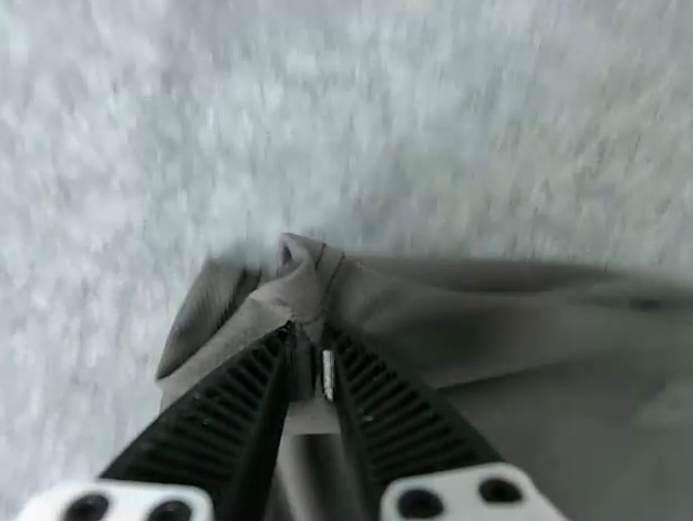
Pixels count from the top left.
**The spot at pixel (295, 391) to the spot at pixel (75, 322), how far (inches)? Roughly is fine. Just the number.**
4

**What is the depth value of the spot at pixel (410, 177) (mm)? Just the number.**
170

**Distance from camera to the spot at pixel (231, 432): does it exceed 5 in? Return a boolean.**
False

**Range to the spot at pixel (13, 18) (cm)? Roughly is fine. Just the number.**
15

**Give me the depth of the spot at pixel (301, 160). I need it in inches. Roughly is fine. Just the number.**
7

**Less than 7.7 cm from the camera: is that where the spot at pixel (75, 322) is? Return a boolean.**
False

